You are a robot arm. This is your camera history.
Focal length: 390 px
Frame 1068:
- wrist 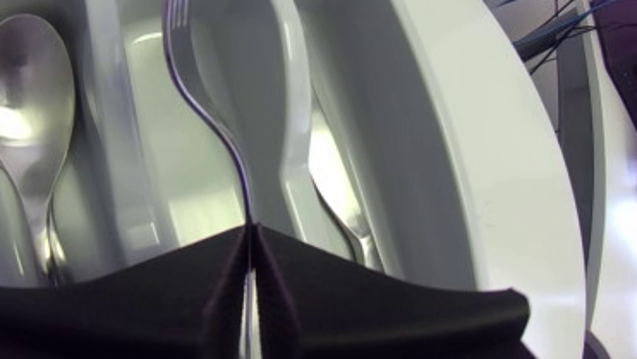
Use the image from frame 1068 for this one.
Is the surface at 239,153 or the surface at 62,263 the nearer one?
surface at 62,263

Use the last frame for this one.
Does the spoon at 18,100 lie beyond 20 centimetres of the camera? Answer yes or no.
No

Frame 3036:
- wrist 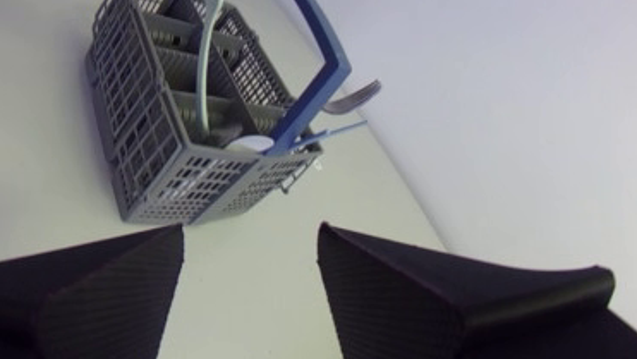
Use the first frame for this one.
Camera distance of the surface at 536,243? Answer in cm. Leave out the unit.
30.2

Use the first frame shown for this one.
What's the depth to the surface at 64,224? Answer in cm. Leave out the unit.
12.3

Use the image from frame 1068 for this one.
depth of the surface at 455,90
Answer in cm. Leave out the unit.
27.3

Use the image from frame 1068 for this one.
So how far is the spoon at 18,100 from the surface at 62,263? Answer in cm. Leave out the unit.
6.2

